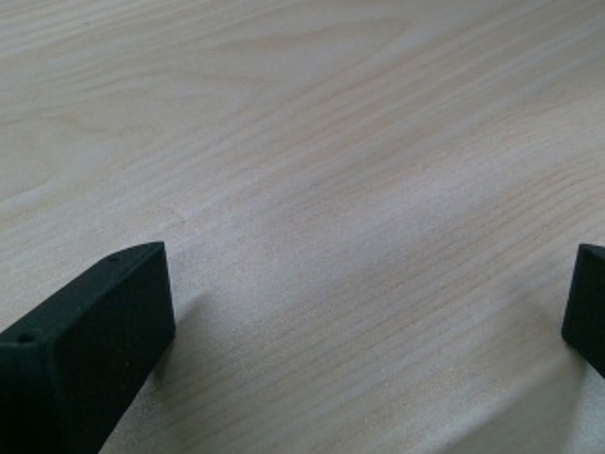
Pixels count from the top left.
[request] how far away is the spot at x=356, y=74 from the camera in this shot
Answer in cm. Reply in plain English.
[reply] From the lens, the spot at x=356, y=74 is about 18.7 centimetres away.
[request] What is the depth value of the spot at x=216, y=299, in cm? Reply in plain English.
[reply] The camera is separated from the spot at x=216, y=299 by 14.2 centimetres.
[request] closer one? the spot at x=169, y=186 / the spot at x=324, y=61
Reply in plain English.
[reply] In the comparison between the spot at x=169, y=186 and the spot at x=324, y=61, the closer to the camera is the spot at x=169, y=186.
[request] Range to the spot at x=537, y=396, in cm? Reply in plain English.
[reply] The camera is separated from the spot at x=537, y=396 by 12.2 centimetres.
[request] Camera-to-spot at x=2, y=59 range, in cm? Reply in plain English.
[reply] The distance from the camera to the spot at x=2, y=59 comes out to 20.0 centimetres.
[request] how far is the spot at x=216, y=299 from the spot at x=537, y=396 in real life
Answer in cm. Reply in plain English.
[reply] The vector from the spot at x=537, y=396 to the spot at x=216, y=299 has a length of 10.8 centimetres.
